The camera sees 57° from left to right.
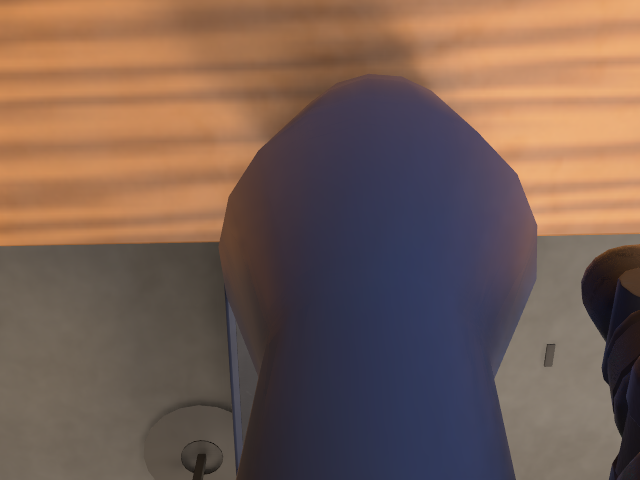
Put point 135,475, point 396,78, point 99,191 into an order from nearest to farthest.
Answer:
point 396,78, point 99,191, point 135,475

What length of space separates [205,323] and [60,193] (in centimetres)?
98.5

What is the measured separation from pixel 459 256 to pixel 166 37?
0.256m

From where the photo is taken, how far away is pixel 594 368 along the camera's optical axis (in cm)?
139.3

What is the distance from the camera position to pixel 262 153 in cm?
15.9

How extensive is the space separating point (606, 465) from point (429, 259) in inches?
65.28

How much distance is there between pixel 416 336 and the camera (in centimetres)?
8.8

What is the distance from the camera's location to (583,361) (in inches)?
54.53

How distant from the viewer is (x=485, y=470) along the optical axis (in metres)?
0.069

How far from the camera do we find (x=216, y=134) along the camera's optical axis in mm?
337

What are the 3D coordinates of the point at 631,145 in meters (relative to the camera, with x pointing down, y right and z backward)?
(-0.057, 0.187, -0.352)

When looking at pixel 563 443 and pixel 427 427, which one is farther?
pixel 563 443

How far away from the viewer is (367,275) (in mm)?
105

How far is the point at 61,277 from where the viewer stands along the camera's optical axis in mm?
1246

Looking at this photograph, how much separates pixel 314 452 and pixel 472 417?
23 mm

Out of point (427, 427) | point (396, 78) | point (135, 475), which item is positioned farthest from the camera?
point (135, 475)

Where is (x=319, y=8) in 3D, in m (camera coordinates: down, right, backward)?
(-0.125, 0.000, -0.317)

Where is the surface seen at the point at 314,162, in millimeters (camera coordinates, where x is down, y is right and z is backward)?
(-18, -1, -139)

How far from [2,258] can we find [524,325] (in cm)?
114.8

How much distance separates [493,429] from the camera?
0.259ft

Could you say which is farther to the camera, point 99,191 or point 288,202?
point 99,191

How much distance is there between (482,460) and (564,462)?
1.629 metres

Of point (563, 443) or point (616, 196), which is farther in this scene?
point (563, 443)
